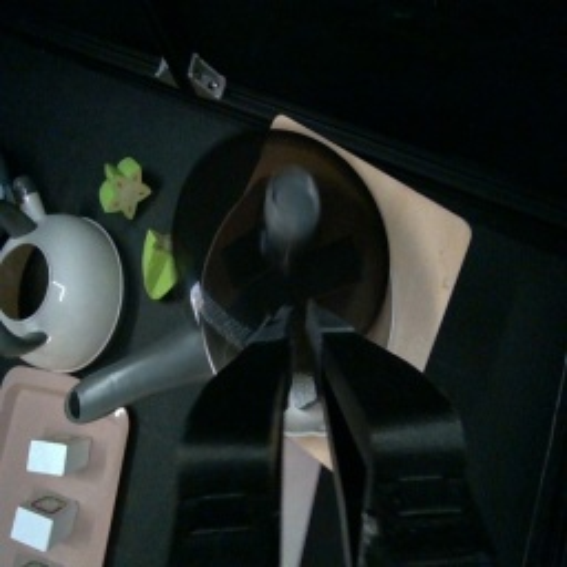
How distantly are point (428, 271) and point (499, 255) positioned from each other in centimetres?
14.9

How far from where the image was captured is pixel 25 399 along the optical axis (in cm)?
37.4

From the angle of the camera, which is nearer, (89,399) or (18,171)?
(89,399)

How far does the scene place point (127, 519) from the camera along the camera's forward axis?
0.35 metres

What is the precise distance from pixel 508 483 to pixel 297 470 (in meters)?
0.19

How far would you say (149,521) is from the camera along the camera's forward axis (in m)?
0.35

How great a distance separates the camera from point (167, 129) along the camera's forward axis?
0.39 m

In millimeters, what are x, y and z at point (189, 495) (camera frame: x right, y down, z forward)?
(-19, 32, 70)

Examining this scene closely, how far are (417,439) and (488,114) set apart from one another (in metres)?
0.27

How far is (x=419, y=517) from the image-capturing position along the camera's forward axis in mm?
67

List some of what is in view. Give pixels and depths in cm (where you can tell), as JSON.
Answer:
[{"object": "white cup", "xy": [58, 291], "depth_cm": 31.3}, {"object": "tan board", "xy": [426, 224], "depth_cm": 23.4}, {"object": "knob", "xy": [289, 207]}, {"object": "pan", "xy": [308, 246]}]

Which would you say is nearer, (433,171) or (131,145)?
(433,171)

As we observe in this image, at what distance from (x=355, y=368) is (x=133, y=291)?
337 millimetres

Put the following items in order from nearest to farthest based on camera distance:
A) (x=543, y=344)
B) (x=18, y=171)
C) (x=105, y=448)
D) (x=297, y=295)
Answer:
1. (x=297, y=295)
2. (x=543, y=344)
3. (x=105, y=448)
4. (x=18, y=171)

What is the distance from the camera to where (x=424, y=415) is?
0.240 feet

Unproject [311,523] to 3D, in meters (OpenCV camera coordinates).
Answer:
(0.027, 0.168, 0.324)

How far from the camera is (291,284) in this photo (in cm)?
19.9

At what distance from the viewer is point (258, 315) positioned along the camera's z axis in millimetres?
201
